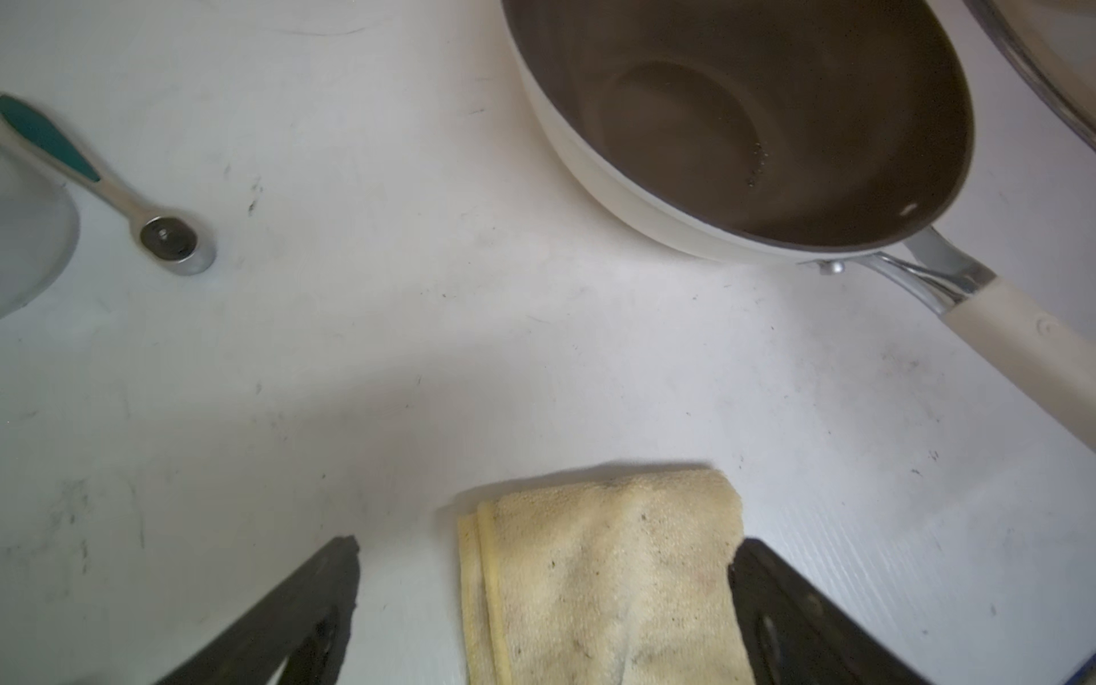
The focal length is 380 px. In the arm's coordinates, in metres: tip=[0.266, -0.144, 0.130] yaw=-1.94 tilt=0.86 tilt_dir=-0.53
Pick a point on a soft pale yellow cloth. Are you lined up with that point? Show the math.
Soft pale yellow cloth: at (595, 593)
Spot straight below the gripper: (508, 528)
Error right in the picture ≈ 0.041 m
Error up in the picture ≈ -0.027 m
Picture right, in the arm's axes = (cos(yaw), sin(yaw)) = (cos(-1.94), sin(-1.94)) = (-0.361, -0.933)
Picture up, in the arm's axes = (-sin(yaw), cos(yaw)) = (0.933, -0.361)
Move = error right × picture right + error up × picture up = 0.041 × (-0.361, -0.933) + (-0.027) × (0.933, -0.361) = (-0.040, -0.029) m
Goal = tip + move = (0.266, -0.144) + (-0.040, -0.029) = (0.226, -0.173) m
Distance to move = √((-0.040)² + (-0.029)²) = 0.049 m
Lined up (within 0.02 m)? 0.049 ≥ 0.02, so no
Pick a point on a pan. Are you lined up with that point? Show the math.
Pan: at (766, 129)
Spot straight below the gripper: (508, 528)
Error right in the picture ≈ 0.205 m
Error up in the picture ≈ 0.282 m
Picture right, in the arm's axes = (cos(yaw), sin(yaw)) = (cos(-1.94), sin(-1.94)) = (-0.361, -0.933)
Picture up, in the arm's axes = (-sin(yaw), cos(yaw)) = (0.933, -0.361)
Move = error right × picture right + error up × picture up = 0.205 × (-0.361, -0.933) + 0.282 × (0.933, -0.361) = (0.189, -0.293) m
Goal = tip + move = (0.266, -0.144) + (0.189, -0.293) = (0.455, -0.437) m
Distance to move = √(0.189² + (-0.293)²) = 0.349 m
Lined up (within 0.02 m)? 0.349 ≥ 0.02, so no
